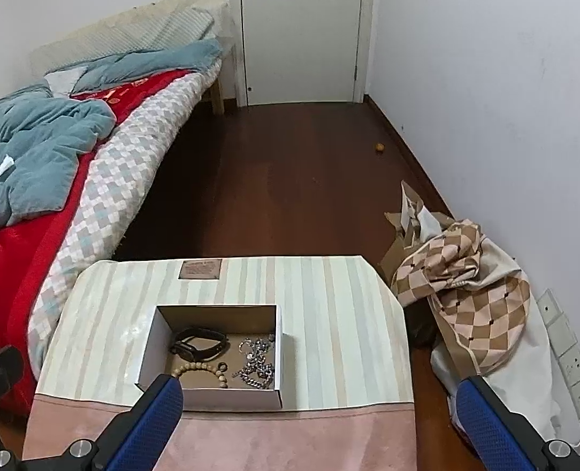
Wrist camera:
> Point to an open white cardboard box, then give the depth in inches.
(150, 348), 15.5in
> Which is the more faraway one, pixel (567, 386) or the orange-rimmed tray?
Not visible
> Is there a black watch in view? Answer yes or no.
Yes
> Locate the cloth-covered table and estimate the distance from the camera (inches).
(337, 327), 18.7in
> How far into the scene is pixel (524, 308), counting from the camera in inches?
25.2in
